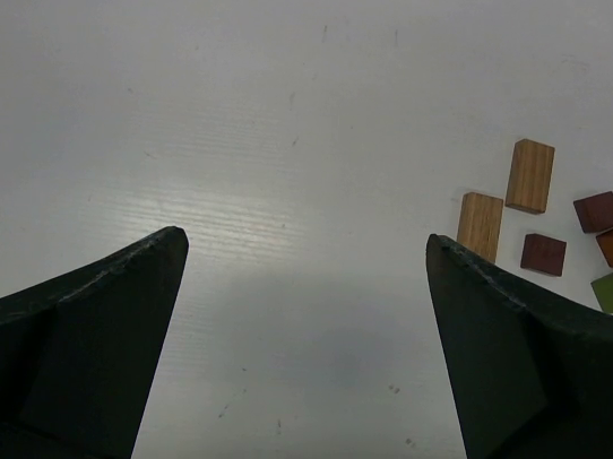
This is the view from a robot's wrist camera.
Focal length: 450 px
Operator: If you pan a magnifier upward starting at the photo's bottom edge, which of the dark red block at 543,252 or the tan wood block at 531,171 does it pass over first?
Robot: the dark red block
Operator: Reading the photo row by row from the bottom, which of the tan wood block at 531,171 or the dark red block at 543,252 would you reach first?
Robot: the dark red block
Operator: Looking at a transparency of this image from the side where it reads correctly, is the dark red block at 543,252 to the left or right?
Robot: right
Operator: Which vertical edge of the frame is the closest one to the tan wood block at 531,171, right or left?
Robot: right
